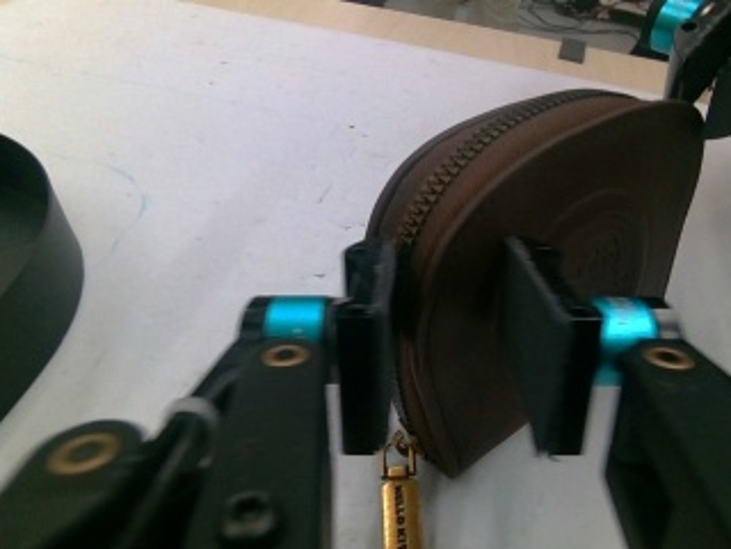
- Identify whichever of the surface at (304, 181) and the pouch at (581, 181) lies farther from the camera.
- The surface at (304, 181)
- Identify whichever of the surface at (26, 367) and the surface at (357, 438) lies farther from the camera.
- The surface at (26, 367)
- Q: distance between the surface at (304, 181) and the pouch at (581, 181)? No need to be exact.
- 15 cm
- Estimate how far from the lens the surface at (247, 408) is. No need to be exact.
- 6 cm
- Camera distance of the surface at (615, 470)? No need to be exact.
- 7 cm
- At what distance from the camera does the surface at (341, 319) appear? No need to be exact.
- 8 cm
